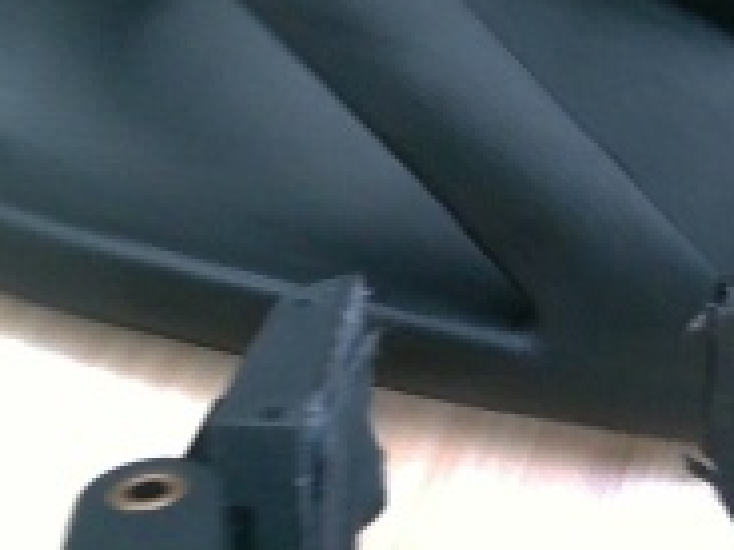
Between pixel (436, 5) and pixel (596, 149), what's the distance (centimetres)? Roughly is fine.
3cm.
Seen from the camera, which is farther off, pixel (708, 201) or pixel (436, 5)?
Pixel (708, 201).
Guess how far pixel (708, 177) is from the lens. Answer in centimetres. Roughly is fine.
18cm.
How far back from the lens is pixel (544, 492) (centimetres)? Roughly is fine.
16cm.
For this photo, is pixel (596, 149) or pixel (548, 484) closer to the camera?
Pixel (596, 149).
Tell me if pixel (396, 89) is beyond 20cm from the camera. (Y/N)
N.
